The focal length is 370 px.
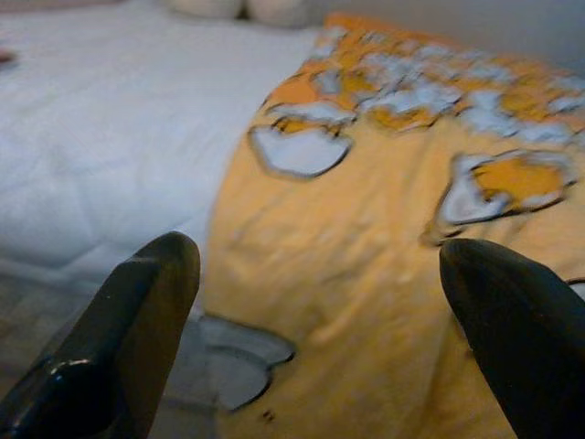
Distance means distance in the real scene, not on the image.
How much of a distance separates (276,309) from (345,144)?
9.59 inches

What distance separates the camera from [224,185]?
0.44 m

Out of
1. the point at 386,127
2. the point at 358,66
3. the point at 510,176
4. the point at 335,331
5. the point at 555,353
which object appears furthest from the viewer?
the point at 358,66

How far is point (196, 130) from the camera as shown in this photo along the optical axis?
0.55 m

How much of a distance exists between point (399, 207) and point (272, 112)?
29.7 centimetres

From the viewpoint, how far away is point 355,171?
448mm

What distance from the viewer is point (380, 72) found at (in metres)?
0.89

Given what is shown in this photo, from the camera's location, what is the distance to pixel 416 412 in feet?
1.23

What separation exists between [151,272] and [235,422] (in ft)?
1.51

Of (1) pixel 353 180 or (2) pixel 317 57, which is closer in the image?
(1) pixel 353 180

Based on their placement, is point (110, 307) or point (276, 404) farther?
point (276, 404)

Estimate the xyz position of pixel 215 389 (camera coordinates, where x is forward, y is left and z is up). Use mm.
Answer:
(438, 88, -204)

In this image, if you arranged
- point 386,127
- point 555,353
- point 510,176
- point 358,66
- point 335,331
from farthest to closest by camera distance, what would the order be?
point 358,66 → point 386,127 → point 510,176 → point 335,331 → point 555,353

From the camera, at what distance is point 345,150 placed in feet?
1.60

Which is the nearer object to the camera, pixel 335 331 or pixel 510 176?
pixel 335 331

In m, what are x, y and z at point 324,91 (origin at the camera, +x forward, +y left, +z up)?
(0.706, -0.065, 0.236)

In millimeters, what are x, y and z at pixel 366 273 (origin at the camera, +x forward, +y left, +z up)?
(362, -73, -56)

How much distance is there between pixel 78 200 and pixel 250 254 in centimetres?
20.1

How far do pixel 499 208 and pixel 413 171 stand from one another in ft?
0.33

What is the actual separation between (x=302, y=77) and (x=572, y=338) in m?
0.77

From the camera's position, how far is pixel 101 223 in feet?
1.30

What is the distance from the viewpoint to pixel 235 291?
14.97 inches

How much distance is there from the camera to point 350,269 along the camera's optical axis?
363 millimetres
